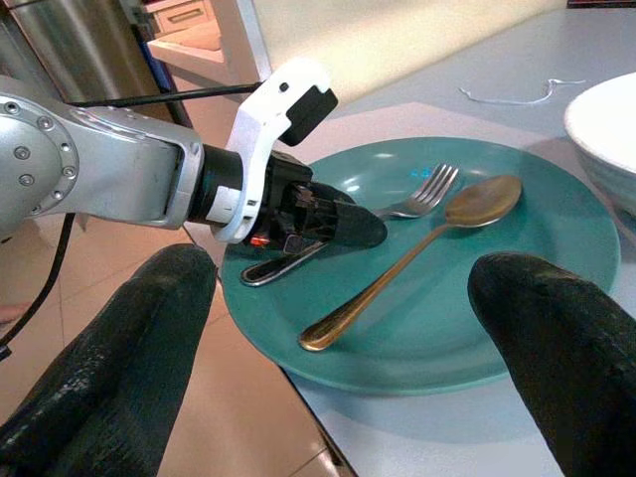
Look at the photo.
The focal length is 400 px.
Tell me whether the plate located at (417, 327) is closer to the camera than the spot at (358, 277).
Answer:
yep
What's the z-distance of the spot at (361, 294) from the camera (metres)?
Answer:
0.213 metres or so.
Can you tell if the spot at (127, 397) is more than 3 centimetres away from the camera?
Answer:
yep
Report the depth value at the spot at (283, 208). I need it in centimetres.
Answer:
Maybe 23.2 centimetres.
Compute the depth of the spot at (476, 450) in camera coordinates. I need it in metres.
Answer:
Looks like 0.166 metres.
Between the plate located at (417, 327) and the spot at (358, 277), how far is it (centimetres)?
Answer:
Around 5.2 centimetres.
